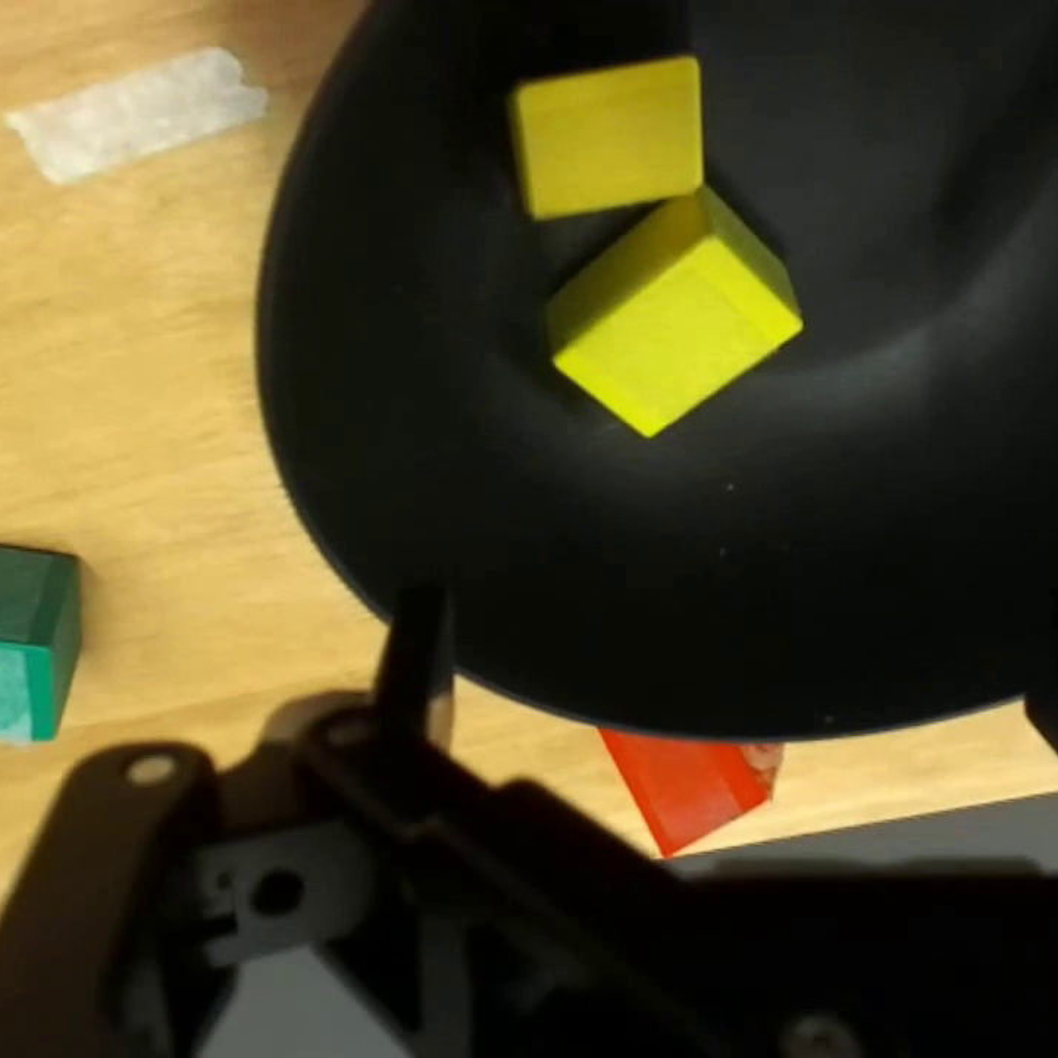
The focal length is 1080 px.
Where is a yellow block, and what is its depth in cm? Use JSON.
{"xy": [676, 310], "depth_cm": 18.4}
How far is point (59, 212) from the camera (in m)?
0.189
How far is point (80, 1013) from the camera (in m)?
0.077
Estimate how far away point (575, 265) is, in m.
0.195
